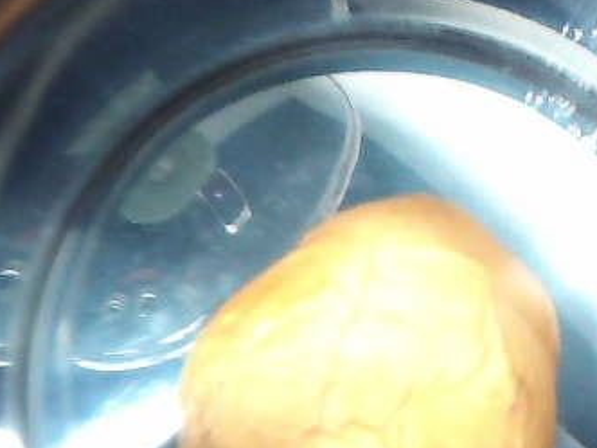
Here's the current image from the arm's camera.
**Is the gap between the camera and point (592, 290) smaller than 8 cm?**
no

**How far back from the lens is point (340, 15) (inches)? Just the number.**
6.0

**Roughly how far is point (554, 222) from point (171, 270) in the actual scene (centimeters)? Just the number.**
7.3

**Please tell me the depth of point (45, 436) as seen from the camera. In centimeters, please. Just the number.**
15.6

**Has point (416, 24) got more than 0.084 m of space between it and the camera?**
yes

